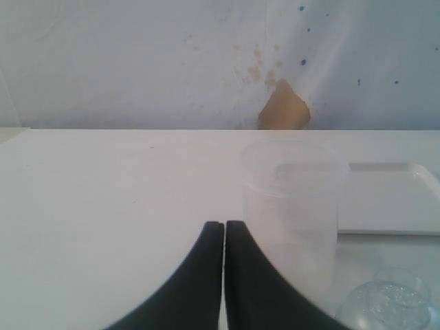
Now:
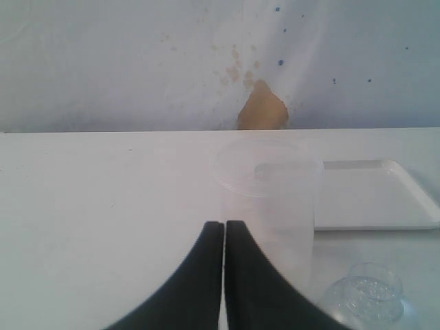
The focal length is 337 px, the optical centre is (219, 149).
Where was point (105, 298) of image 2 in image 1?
[127, 294]
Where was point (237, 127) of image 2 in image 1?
[258, 127]
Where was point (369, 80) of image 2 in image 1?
[395, 82]
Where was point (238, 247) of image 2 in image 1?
on the gripper
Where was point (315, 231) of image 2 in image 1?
[339, 234]
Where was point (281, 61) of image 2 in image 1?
[304, 61]
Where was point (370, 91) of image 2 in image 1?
[396, 91]
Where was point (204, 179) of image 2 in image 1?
[224, 179]
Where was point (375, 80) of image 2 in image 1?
[401, 80]
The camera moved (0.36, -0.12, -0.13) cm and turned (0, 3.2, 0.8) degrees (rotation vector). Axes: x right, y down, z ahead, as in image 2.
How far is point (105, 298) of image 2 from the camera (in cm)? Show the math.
Same point in image 1: (127, 294)
Lens distortion: small
With the camera's turn undone = (127, 294) rotated by (0, -3.2, -0.8) degrees = (109, 298)
Parallax in x = 109 - 105 = 4 px, too small to triangulate
Depth ≈ 33.3 cm
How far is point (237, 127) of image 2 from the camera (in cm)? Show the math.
Same point in image 1: (258, 127)
Lens distortion: small
With the camera's turn undone = (258, 127) rotated by (0, -3.2, -0.8) degrees = (239, 127)
Parallax in x = 239 - 237 = 2 px, too small to triangulate
Depth ≈ 74.1 cm
